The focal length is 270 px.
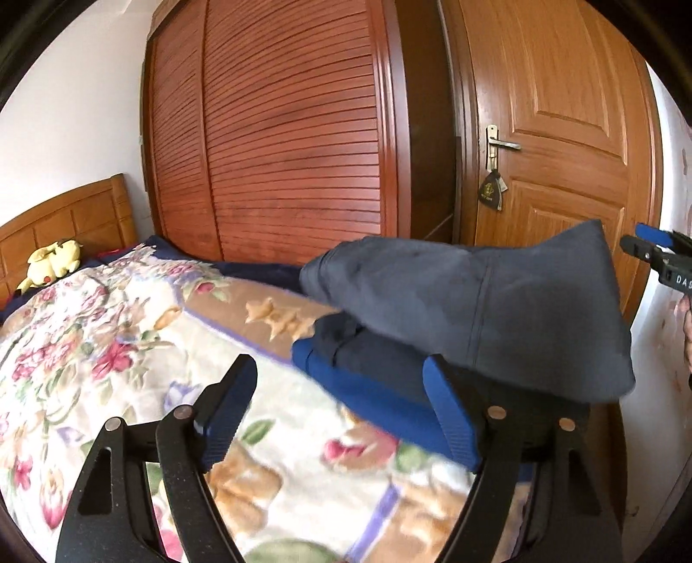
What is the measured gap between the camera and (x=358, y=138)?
0.465 m

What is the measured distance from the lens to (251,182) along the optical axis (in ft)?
2.246

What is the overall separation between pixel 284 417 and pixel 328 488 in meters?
0.116

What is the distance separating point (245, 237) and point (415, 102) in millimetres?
624

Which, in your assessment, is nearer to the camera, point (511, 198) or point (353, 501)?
point (353, 501)

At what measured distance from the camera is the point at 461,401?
2.93 inches

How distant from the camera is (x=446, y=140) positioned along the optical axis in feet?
2.141

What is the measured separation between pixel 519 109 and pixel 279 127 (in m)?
0.764

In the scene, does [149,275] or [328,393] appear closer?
[328,393]

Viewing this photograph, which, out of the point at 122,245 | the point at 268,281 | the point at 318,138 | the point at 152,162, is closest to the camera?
the point at 318,138

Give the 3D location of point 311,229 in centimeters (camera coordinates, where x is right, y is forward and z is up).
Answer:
(-6.9, 63.6, 15.3)

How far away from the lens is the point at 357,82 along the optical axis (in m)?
0.402

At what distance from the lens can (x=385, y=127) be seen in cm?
42.0

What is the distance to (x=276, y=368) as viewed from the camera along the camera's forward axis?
396 mm

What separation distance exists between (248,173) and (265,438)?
668mm

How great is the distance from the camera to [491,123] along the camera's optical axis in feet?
2.173

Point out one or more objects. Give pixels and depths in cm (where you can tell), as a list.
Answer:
- bed (130, 347): 45.2 cm
- dark navy-grey garment (476, 303)

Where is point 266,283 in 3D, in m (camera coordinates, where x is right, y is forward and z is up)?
(-0.163, 0.584, 0.022)
